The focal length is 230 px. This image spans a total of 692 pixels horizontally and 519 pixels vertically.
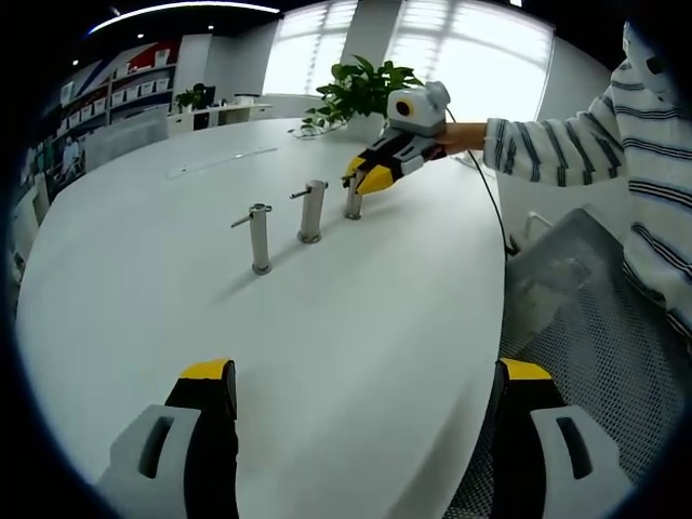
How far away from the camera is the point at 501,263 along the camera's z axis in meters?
0.310

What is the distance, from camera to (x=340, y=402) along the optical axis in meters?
0.126

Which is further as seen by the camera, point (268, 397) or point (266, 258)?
point (266, 258)

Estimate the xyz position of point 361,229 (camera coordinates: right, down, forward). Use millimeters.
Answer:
(0, -43, 284)

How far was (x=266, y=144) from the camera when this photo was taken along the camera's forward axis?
53.9 cm

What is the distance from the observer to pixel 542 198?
5.830 ft

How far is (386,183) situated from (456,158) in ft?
3.574

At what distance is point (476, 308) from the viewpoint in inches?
8.64

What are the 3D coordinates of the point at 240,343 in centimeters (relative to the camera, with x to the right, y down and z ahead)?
(-8.5, 5.6, 13.9)

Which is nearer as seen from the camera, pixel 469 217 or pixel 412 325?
pixel 412 325

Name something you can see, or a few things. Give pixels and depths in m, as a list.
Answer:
- leafy potted plant (361, 81): 0.627 m

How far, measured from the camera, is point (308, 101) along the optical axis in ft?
8.379

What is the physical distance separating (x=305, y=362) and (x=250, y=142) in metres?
0.652

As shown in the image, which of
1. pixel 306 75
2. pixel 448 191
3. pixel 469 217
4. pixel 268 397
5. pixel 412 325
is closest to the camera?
pixel 268 397

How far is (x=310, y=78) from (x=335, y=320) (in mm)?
3573

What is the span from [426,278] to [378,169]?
0.144 metres

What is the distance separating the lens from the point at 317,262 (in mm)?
222

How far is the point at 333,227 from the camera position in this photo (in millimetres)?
275
